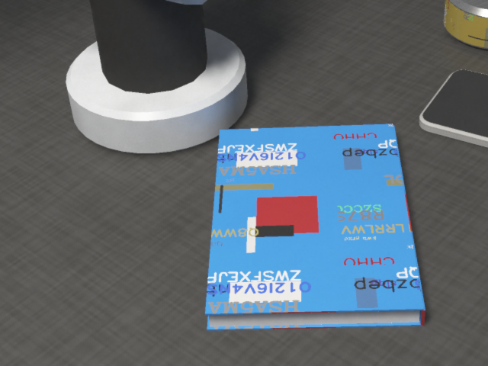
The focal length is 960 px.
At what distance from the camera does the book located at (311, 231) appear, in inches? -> About 22.3 inches
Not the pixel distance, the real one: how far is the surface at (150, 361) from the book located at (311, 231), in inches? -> About 4.9 inches
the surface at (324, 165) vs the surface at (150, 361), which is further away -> The surface at (324, 165)
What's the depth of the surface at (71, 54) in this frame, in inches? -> About 30.4 inches
